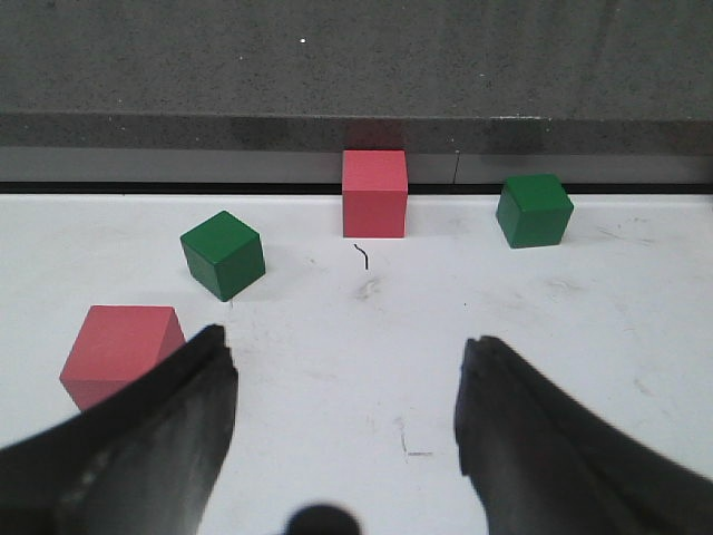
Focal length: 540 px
Give the depth of the spot at pixel 56,409 relative to the camera. [mm] Answer in JSON.
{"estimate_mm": 400}
Which would the camera see as farther away: the spot at pixel 596,201 or the spot at pixel 312,396? Answer in JSON.
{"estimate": "spot at pixel 596,201"}
What depth does the camera see the spot at pixel 168,213 at? [mm] Answer in JSON.
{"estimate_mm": 551}
The spot at pixel 47,319 and the spot at pixel 134,197: which of them is farther from the lens? Answer in JSON.
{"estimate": "spot at pixel 134,197"}
From this vantage point, how far off is the spot at pixel 8,118? [mm] Answer in JSON.
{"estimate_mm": 508}
